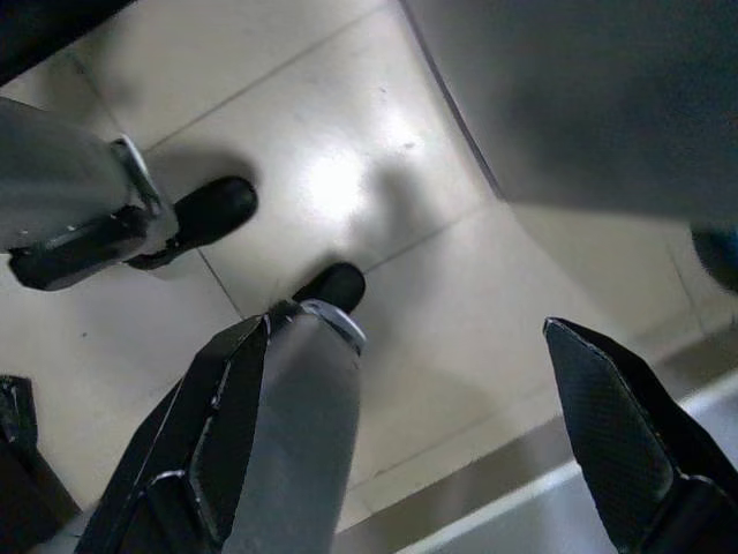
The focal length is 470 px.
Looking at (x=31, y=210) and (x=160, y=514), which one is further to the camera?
(x=31, y=210)

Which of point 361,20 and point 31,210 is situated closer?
point 31,210

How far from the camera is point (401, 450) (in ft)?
2.271

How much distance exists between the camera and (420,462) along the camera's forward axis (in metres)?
0.697

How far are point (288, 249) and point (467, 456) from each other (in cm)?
40.2

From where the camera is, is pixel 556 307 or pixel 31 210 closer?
pixel 31 210

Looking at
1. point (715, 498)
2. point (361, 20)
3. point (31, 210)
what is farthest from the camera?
point (361, 20)

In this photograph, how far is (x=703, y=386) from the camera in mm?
559

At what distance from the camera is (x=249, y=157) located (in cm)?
61.1

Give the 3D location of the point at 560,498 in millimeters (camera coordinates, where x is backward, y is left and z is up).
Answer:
(-583, -241, -283)

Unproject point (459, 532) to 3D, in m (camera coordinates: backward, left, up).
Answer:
(-0.617, -0.120, -0.345)

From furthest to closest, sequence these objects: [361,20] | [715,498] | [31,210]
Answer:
[361,20] > [31,210] > [715,498]

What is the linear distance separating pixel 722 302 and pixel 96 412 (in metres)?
0.895

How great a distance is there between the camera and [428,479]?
70.2cm

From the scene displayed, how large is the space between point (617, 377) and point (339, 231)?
56.0 centimetres

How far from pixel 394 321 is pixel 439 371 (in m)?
0.099

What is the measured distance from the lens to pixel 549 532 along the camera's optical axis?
1.838 feet

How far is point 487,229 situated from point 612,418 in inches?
22.13

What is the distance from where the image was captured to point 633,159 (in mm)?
229

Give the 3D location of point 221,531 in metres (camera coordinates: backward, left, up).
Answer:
(-0.076, 0.024, -0.042)

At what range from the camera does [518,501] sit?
60.8 cm

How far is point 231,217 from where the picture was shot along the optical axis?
1.936 feet

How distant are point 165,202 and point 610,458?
0.375 m
